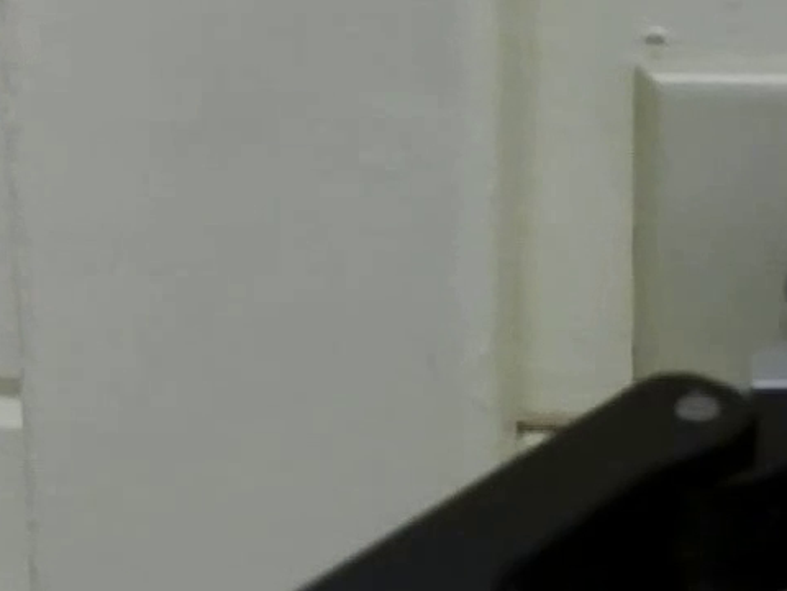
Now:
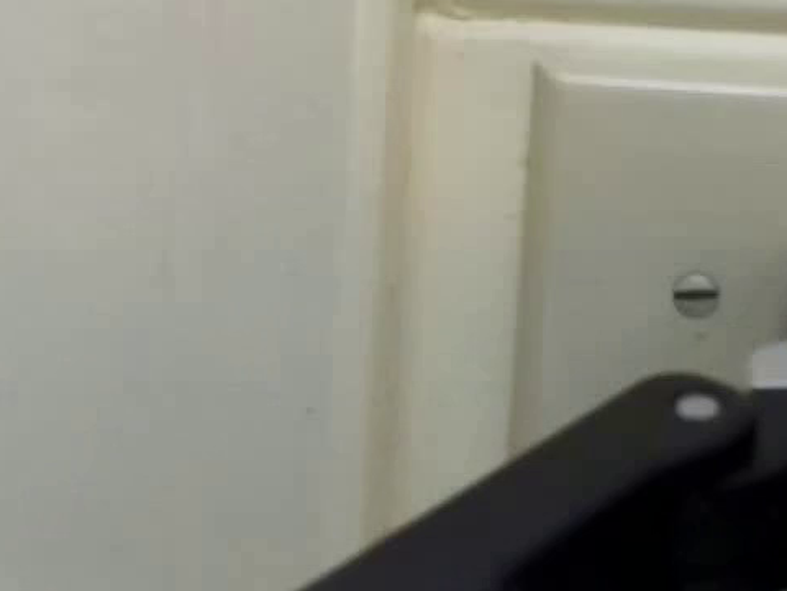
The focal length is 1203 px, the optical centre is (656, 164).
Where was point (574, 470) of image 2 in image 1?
on the gripper
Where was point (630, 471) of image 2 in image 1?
on the gripper
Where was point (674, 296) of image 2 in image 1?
out of view
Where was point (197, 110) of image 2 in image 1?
out of view
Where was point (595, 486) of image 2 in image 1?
on the gripper
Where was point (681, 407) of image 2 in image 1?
on the gripper
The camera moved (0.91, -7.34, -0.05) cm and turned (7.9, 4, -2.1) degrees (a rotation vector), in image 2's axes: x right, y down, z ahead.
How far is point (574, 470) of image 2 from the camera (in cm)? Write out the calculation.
In image 1: it moves with the camera, so can't triangulate
Estimated depth ~ 10.9 cm
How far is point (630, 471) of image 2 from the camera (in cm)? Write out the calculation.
In image 1: it moves with the camera, so can't triangulate
Estimated depth ~ 10.9 cm
